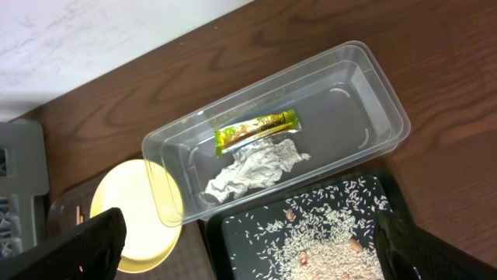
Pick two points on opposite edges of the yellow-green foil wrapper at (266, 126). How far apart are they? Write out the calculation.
Real size ≈ 13.4 cm
Endpoints: (216, 143), (297, 117)
Size in the image = √((297 − 216)² + (143 − 117)²) = 85 px
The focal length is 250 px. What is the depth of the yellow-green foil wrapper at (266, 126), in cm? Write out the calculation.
Distance = focal length × real size ÷ size in the image = 250 × 13.4 ÷ 85 = 39.4 cm
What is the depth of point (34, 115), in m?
0.570
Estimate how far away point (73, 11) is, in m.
0.380
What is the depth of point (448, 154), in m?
0.338
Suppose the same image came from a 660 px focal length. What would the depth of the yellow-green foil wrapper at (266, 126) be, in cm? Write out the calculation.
Distance = focal length × real size ÷ size in the image = 660 × 13.4 ÷ 85 = 104.0 cm
